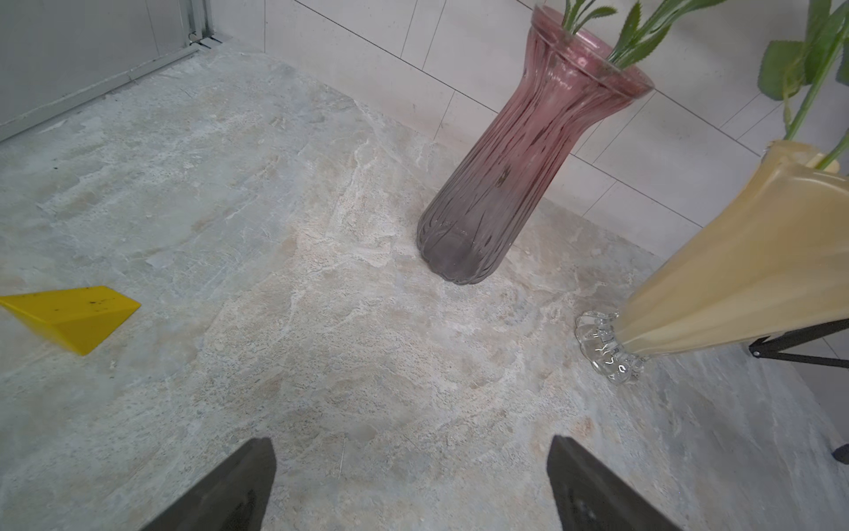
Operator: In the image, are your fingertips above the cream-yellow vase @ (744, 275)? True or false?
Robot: false
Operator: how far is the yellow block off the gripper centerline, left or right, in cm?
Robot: 19.5 cm left
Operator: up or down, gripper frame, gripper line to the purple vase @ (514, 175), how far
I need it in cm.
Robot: 4.5 cm up
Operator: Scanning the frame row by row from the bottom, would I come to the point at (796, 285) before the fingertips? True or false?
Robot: false
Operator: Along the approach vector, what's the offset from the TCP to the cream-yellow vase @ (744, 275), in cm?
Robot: 14.3 cm
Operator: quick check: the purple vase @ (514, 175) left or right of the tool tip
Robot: right
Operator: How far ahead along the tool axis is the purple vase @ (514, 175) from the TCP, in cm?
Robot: 20.4 cm
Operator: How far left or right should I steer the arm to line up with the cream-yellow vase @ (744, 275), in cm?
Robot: 25.7 cm right
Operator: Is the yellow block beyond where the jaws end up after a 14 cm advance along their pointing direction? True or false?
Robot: false
